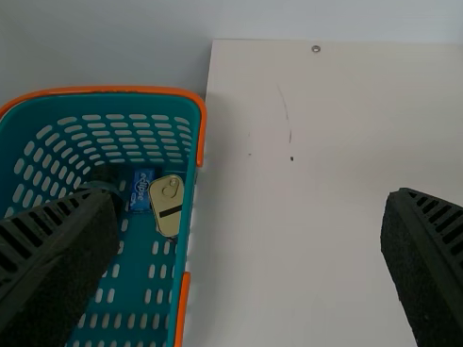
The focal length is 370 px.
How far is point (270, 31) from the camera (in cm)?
59.1
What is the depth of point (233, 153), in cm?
51.2
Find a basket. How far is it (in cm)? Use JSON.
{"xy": [188, 220], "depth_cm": 39.8}
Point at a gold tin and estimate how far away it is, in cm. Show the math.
Position in the image: (167, 205)
Opposite edges: (165, 175), (165, 237)
Apparent size = 237 - 175 = 62 px
Physical size ≈ 10.1 cm
Distance = focal length * physical size / apparent size = 370 * 10.1 / 62 = 60.3 cm
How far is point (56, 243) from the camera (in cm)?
8.8
